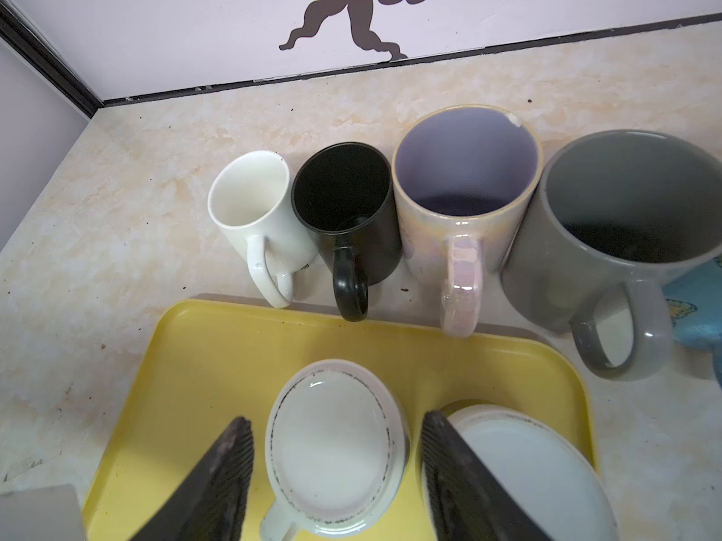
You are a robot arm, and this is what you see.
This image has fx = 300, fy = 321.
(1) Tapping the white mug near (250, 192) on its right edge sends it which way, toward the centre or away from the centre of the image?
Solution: away from the centre
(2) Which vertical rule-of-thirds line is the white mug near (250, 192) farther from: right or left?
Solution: right
